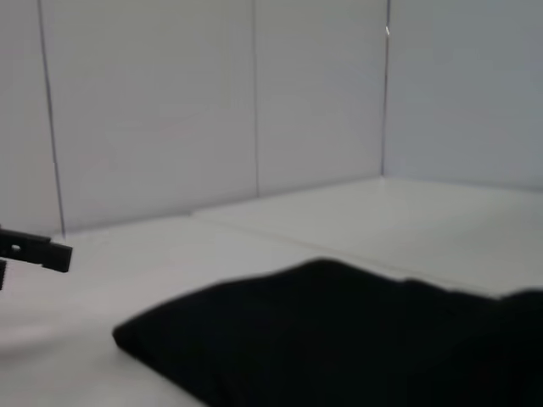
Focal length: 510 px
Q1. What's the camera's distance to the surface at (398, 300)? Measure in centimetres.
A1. About 47.8 cm.

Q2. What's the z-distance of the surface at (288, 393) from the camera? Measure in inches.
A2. About 12.8 in.

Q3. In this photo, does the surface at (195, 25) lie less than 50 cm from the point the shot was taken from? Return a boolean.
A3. False

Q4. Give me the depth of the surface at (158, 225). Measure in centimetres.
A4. Close to 83.7 cm.

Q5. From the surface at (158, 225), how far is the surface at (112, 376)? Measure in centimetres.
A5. Best guess: 48.6 cm.

